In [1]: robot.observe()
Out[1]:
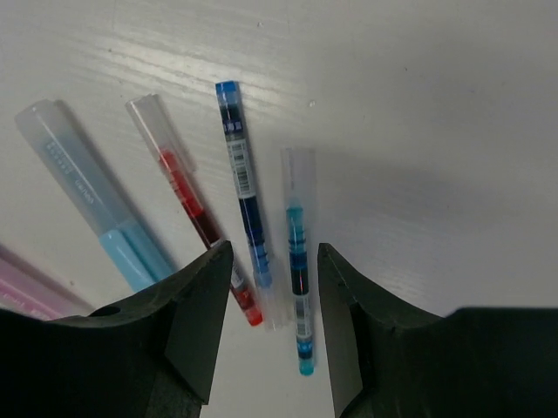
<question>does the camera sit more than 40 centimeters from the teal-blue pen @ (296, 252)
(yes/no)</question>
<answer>No.</answer>
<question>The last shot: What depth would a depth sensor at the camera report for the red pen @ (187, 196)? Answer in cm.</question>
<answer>About 18.4 centimeters.</answer>
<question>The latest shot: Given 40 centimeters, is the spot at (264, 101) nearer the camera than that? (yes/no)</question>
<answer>Yes.</answer>
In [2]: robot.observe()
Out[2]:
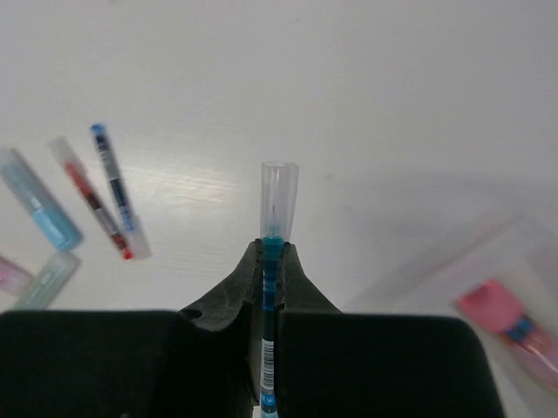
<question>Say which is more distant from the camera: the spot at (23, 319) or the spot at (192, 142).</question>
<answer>The spot at (192, 142).</answer>
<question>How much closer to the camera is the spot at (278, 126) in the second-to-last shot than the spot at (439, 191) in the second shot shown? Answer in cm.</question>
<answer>17.0 centimeters.</answer>
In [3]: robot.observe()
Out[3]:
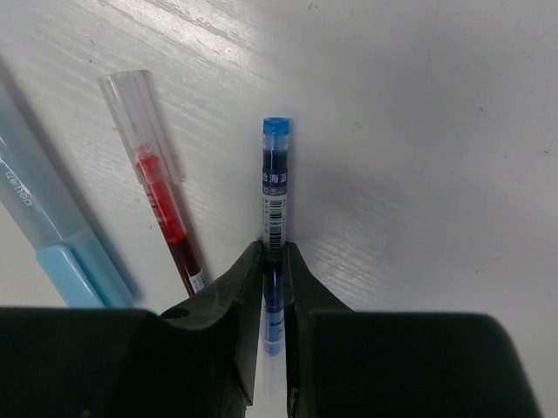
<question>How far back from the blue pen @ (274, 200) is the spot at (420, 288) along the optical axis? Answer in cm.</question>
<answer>About 2.6 centimeters.</answer>
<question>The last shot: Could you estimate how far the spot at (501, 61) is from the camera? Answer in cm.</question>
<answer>About 11.9 centimeters.</answer>
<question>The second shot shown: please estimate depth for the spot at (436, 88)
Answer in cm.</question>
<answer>About 33.9 centimeters.</answer>
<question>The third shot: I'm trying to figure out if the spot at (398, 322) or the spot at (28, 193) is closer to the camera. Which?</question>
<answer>The spot at (398, 322).</answer>
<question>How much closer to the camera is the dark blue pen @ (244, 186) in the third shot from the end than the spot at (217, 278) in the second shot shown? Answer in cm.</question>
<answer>16.9 centimeters.</answer>
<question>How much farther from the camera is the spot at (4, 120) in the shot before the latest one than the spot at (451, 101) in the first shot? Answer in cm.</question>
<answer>17.8 centimeters.</answer>
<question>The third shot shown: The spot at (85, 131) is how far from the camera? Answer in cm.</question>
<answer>About 12.8 centimeters.</answer>
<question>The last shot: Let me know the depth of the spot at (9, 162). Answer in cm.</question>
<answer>About 12.2 centimeters.</answer>
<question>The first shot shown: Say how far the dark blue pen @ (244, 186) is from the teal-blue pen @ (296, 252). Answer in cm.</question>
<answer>About 4.6 centimeters.</answer>
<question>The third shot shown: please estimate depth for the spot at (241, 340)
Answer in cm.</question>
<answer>About 7.0 centimeters.</answer>
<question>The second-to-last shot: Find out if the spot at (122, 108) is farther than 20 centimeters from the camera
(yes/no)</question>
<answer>Yes.</answer>
